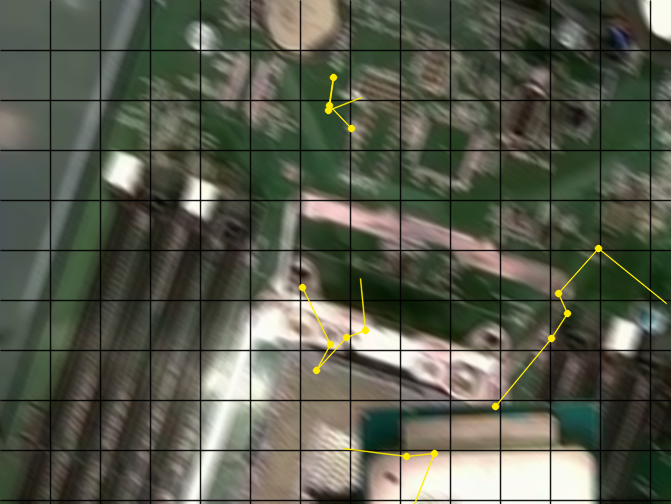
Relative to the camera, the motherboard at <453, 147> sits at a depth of 22.3 centimetres.
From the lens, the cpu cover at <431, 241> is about 22.5 centimetres away.
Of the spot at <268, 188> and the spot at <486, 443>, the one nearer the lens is the spot at <486, 443>.
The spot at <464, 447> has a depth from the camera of 15.1 centimetres.
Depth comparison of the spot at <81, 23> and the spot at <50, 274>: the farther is the spot at <50, 274>.
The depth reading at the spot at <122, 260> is 23.0 centimetres.
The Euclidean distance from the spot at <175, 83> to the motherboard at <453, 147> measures 7.8 centimetres.
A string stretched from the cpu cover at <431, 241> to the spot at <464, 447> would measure 8.3 centimetres.
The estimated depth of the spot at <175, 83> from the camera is 22.7 centimetres.
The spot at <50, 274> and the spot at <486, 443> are 13.6 centimetres apart.
